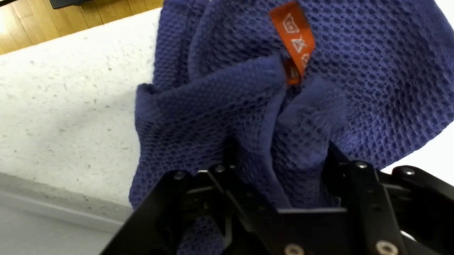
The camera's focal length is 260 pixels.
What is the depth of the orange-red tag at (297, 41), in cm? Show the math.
True size ≈ 1.7 cm
Endpoints: (284, 45), (313, 37)
Apparent size = √((313 - 284)² + (45 - 37)²) = 30 px
Distance = focal length · true size / apparent size = 260 · 1.7 / 30 = 14.7 cm
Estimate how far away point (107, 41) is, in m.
0.150
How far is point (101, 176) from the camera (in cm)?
18.6
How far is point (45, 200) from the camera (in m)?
0.178
